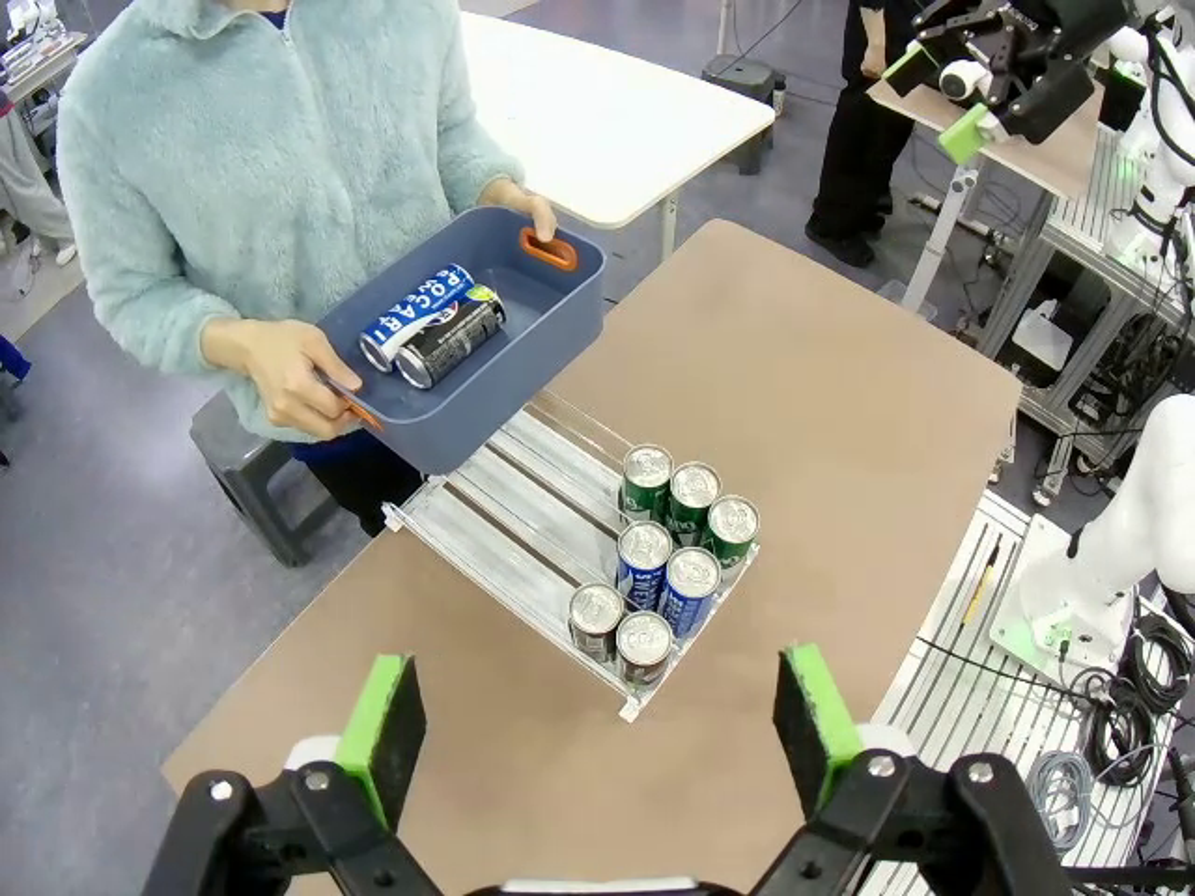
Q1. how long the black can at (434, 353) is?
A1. 12.1cm

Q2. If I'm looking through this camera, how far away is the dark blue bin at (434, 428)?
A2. 56.1cm

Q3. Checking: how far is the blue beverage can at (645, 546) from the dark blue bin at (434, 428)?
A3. 22.6cm

